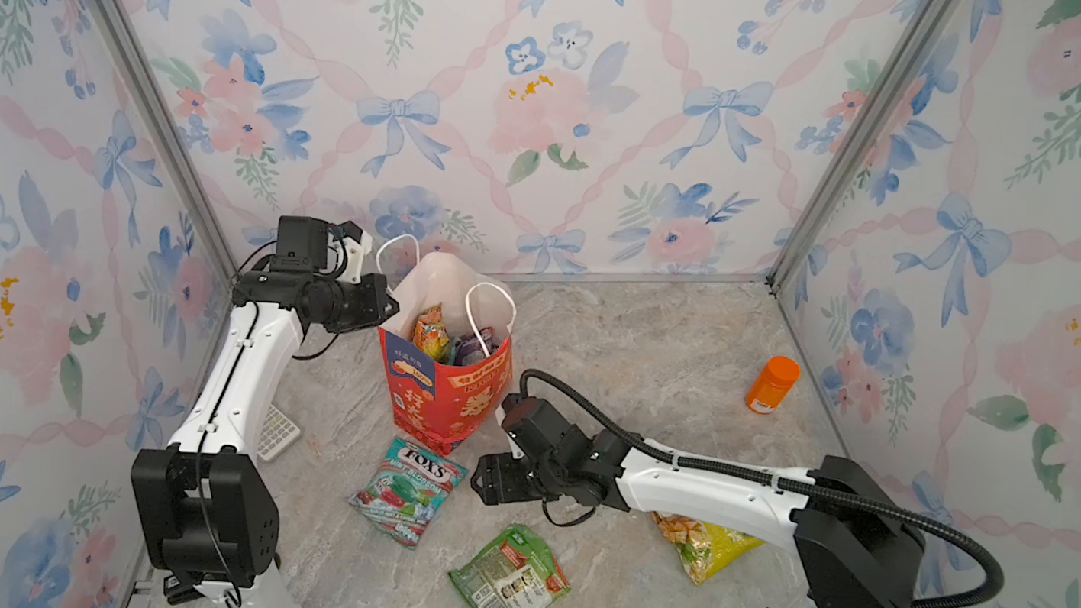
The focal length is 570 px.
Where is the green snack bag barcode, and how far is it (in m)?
(514, 579), 0.829 m
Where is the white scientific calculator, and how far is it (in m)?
(278, 432), 0.979 m
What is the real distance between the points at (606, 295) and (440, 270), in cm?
45.4
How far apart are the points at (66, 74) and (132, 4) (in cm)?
16.5
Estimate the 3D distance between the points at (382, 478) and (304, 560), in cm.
16.3
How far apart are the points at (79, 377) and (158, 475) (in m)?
0.435
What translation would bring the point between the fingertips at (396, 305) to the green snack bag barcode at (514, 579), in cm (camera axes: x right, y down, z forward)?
17.5, 39.9, -2.9
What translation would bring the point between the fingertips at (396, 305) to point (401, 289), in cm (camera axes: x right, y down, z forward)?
0.7, -2.5, 0.9
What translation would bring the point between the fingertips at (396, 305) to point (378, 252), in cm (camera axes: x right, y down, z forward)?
-1.7, -7.1, -6.1
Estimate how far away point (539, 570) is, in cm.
83.8
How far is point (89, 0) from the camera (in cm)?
80.2
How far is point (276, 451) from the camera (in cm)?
96.1
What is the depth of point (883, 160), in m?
0.963
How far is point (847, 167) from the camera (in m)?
1.018
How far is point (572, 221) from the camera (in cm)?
116.5
